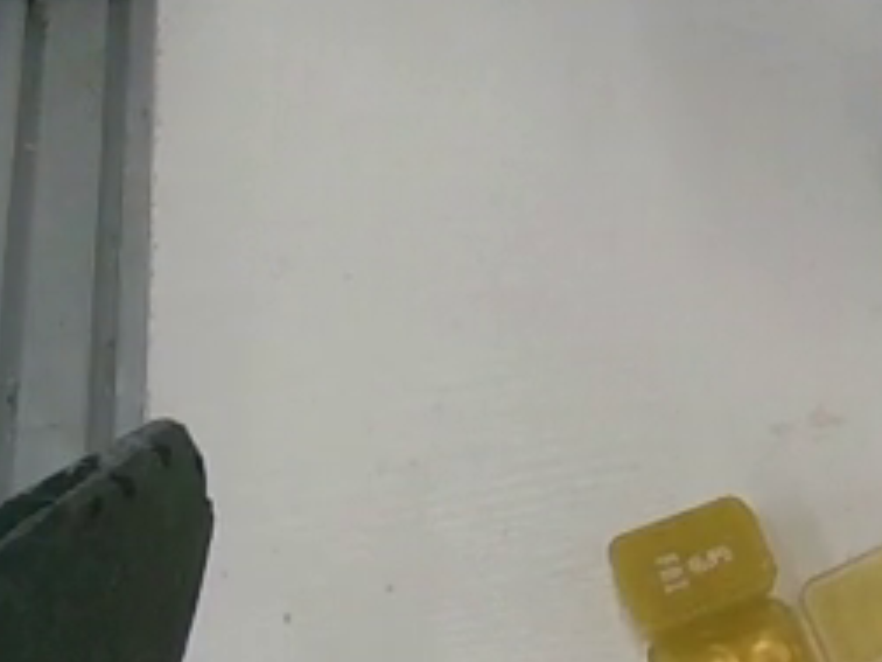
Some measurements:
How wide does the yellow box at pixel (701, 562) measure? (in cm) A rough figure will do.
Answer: 3
